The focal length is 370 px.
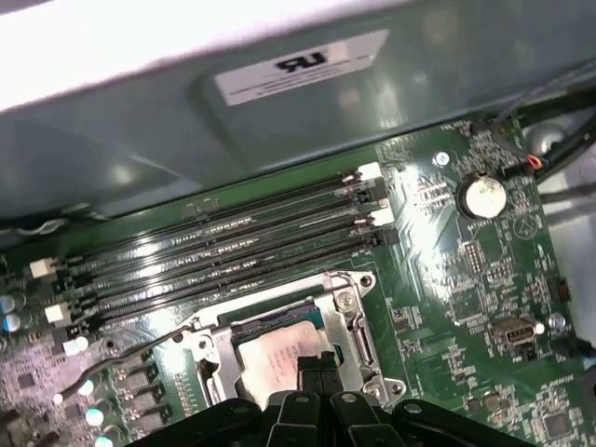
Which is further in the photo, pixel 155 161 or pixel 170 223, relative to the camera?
pixel 170 223

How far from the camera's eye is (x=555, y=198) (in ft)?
0.65

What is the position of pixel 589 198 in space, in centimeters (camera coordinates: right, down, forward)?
(16.0, -1.6, 20.0)

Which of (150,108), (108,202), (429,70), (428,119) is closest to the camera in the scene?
(150,108)

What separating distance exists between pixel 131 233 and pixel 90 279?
0.093 ft

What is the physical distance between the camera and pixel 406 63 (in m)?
0.08

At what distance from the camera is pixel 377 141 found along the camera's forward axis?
173mm

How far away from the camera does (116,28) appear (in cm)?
5.0

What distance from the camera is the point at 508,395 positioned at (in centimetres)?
18.5

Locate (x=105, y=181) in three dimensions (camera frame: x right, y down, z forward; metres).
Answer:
(-0.058, -0.014, 0.112)

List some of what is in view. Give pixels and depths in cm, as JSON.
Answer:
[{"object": "cpu cover", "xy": [346, 309], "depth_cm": 17.3}]

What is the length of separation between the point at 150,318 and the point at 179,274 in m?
0.03

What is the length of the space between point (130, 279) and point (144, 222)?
2.8 centimetres

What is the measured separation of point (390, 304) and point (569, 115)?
143mm

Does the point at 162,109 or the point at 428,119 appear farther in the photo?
the point at 428,119

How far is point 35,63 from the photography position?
51 mm

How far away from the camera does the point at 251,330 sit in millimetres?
173

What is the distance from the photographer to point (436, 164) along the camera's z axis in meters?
0.18
